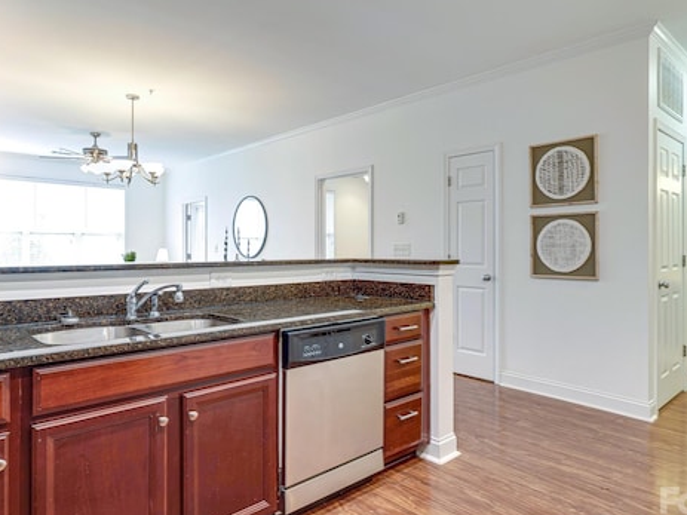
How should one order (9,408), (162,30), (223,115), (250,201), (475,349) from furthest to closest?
1. (250,201)
2. (223,115)
3. (475,349)
4. (162,30)
5. (9,408)

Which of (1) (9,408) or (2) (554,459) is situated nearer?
(1) (9,408)

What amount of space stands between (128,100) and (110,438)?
4115 millimetres

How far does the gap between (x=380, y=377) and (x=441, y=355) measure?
1.48ft

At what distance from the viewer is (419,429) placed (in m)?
2.56

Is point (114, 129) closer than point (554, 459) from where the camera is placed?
No

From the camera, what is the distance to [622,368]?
330cm

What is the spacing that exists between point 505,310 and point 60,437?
338 centimetres

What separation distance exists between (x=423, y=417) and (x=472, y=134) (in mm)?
2630

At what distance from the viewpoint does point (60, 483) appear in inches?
55.0

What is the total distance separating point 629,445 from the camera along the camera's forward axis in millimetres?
2789

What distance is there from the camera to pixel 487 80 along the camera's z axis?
13.2ft

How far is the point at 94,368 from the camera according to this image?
1.44m

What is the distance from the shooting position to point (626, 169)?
10.7 ft

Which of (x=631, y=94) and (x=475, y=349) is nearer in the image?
(x=631, y=94)

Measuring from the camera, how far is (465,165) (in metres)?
4.23

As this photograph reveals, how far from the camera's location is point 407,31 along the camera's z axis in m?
3.24

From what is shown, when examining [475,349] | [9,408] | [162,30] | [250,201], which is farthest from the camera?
[250,201]

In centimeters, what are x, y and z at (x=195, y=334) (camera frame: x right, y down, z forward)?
(-53, 28, 166)

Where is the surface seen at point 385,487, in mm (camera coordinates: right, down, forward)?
(206, 1141, 2307)

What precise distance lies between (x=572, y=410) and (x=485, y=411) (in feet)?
2.09

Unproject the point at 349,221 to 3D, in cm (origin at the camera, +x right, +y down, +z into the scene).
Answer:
(9, -54, 701)

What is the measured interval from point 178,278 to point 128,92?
307cm
